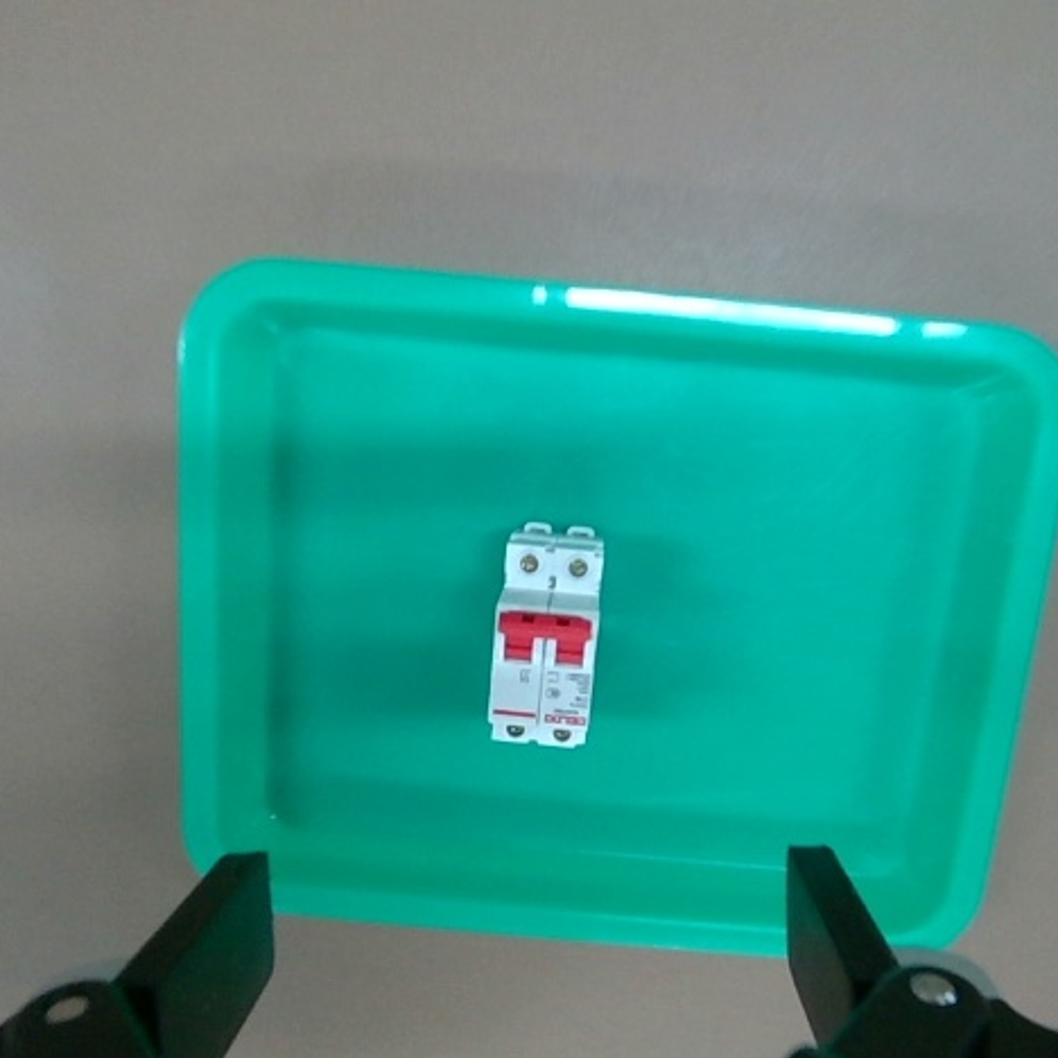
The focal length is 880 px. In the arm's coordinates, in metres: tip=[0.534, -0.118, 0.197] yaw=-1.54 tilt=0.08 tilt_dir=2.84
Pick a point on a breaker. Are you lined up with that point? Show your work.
Breaker: at (548, 611)
Spot straight below the gripper: (560, 647)
Gap right in the image ≈ -0.004 m
Gap up in the image ≈ 0.012 m
Image right, in the arm's axes = (cos(yaw), sin(yaw)) = (cos(-1.54), sin(-1.54)) = (0.031, -1.000)
Image up, in the arm's axes = (-sin(yaw), cos(yaw)) = (1.000, 0.031)
Move = gap right × image right + gap up × image up = -0.004 × (0.031, -1.000) + 0.012 × (1.000, 0.031) = (0.012, 0.004) m
Target = tip + move = (0.534, -0.118) + (0.012, 0.004) = (0.546, -0.114) m
Distance to move = √(0.012² + 0.004²) = 0.013 m
Lined up (within 0.02 m)? 0.013 < 0.02, so yes
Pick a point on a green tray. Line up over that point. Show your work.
Green tray: at (819, 491)
Spot straight below the gripper: (560, 647)
Gap right in the image ≈ 0.101 m
Gap up in the image ≈ 0.044 m
Image right, in the arm's axes = (cos(yaw), sin(yaw)) = (cos(-1.54), sin(-1.54)) = (0.031, -1.000)
Image up, in the arm's axes = (-sin(yaw), cos(yaw)) = (1.000, 0.031)
Move = gap right × image right + gap up × image up = 0.101 × (0.031, -1.000) + 0.044 × (1.000, 0.031) = (0.047, -0.100) m
Target = tip + move = (0.534, -0.118) + (0.047, -0.100) = (0.581, -0.218) m
Distance to move = √(0.047² + (-0.100)²) = 0.110 m
Lined up to begin with (within 0.02 m)? 0.110 ≥ 0.02, so no
